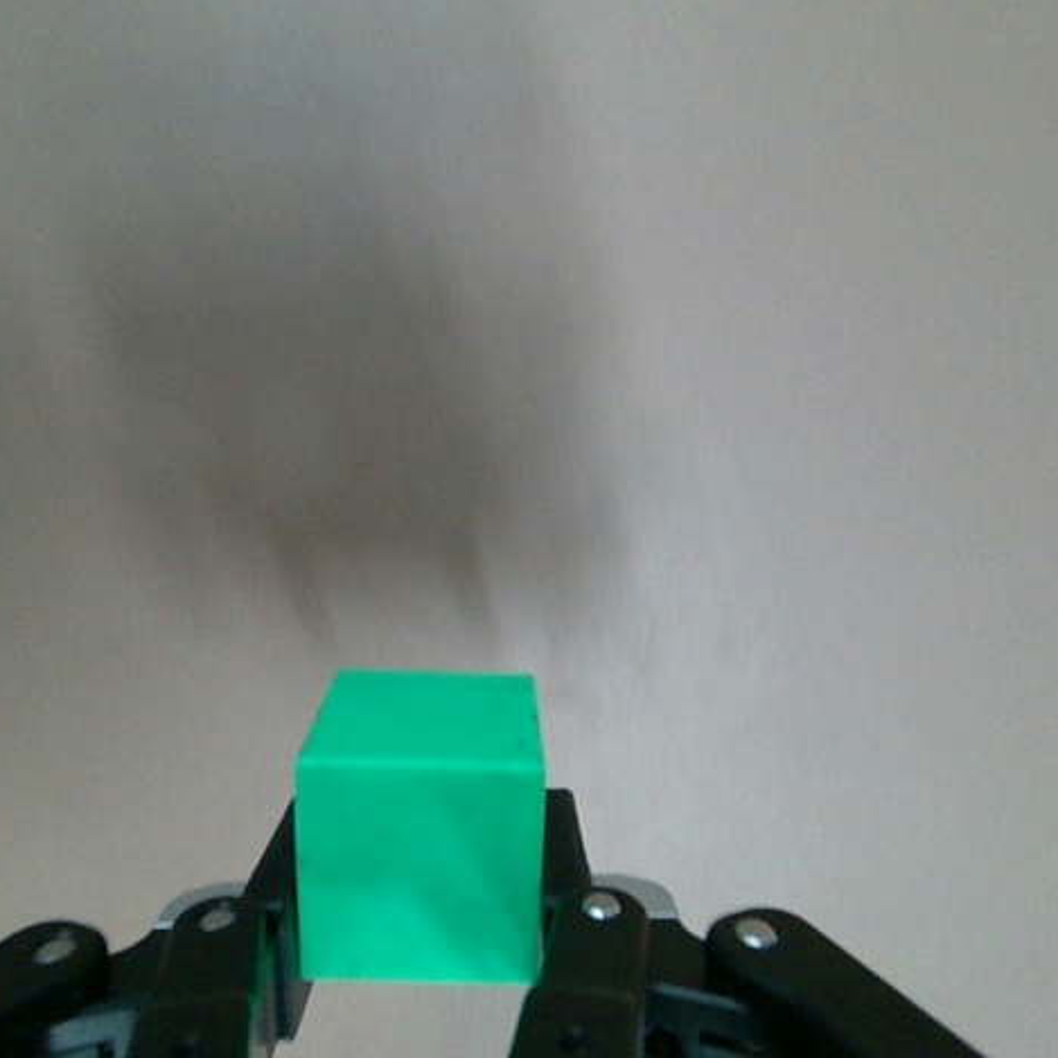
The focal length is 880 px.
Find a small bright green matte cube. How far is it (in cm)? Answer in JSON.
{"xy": [420, 765], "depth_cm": 11.7}
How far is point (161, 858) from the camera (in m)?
0.237
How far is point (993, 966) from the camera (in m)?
0.238
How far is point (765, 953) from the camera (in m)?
0.104
